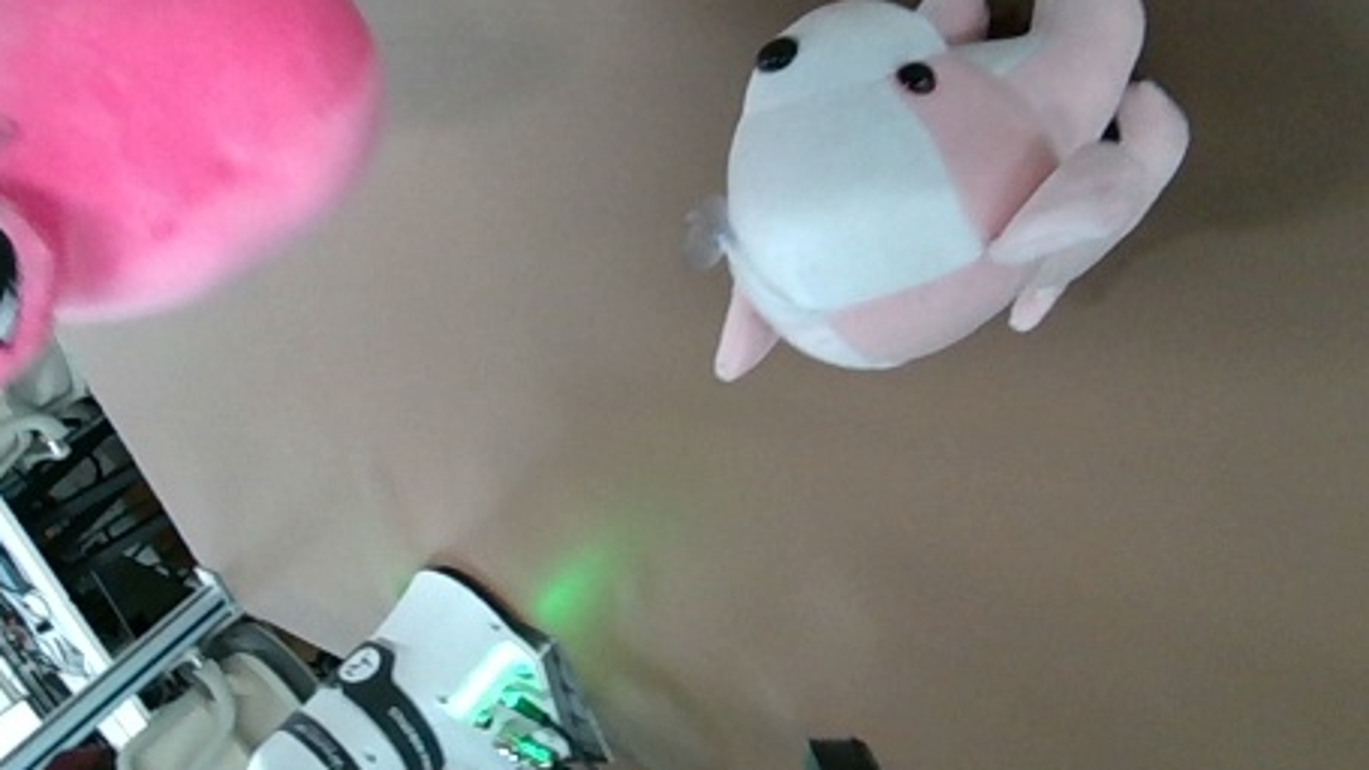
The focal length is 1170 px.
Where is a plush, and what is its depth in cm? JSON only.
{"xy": [934, 175], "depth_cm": 33.7}
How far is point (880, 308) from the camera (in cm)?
35.2
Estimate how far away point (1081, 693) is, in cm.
61.7
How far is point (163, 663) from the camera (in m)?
1.55
